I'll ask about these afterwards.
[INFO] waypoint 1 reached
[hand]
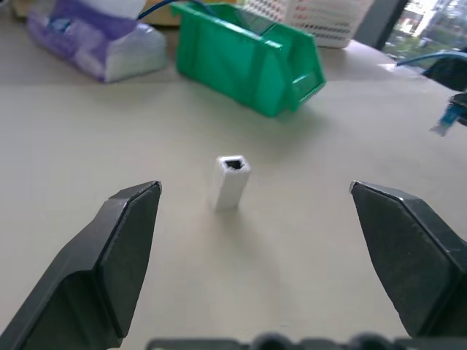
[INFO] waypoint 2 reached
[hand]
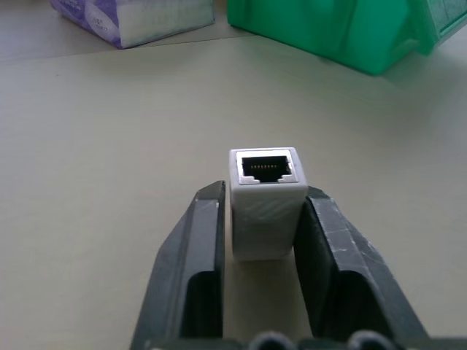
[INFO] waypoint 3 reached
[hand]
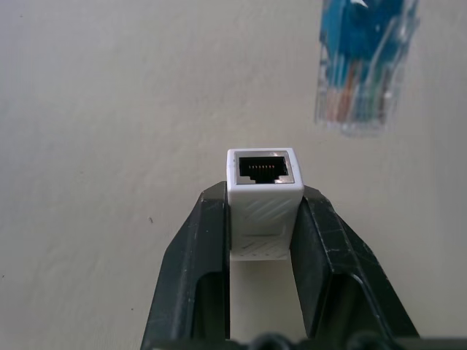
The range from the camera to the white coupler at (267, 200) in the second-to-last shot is 7.6 centimetres.
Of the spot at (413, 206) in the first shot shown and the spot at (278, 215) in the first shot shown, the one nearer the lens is the spot at (413, 206) in the first shot shown.
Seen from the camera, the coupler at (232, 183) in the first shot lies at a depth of 19.0 centimetres.
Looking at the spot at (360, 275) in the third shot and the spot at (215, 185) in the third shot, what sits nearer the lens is the spot at (360, 275) in the third shot.
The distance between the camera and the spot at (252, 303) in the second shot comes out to 8.7 centimetres.
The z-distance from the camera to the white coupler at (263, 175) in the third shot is 8.5 centimetres.
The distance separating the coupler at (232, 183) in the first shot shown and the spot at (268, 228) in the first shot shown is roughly 4.5 centimetres.
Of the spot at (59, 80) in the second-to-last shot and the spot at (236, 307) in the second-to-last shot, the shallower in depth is the spot at (236, 307) in the second-to-last shot.
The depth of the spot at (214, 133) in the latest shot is 12.5 centimetres.
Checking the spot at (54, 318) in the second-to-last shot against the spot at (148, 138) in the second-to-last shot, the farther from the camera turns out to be the spot at (148, 138) in the second-to-last shot.
